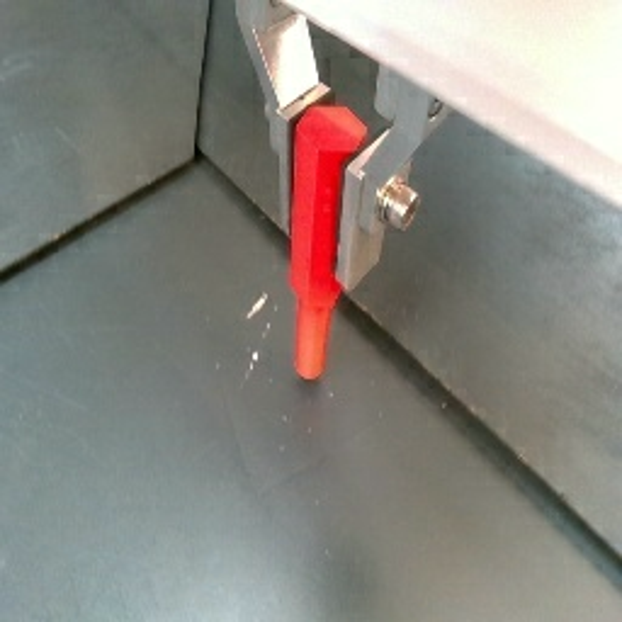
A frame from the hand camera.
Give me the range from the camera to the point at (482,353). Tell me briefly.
It's 182 mm away.
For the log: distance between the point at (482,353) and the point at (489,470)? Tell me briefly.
That's roughly 42 mm.
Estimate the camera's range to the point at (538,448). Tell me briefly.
168 mm or so.
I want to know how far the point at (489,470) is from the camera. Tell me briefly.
179 mm from the camera.
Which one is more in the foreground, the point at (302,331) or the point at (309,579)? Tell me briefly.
The point at (309,579) is nearer the lens.
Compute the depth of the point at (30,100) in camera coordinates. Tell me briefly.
About 237 mm.
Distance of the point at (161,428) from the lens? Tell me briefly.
Its depth is about 187 mm.
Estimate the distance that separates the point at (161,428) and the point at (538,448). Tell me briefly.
Looks like 175 mm.
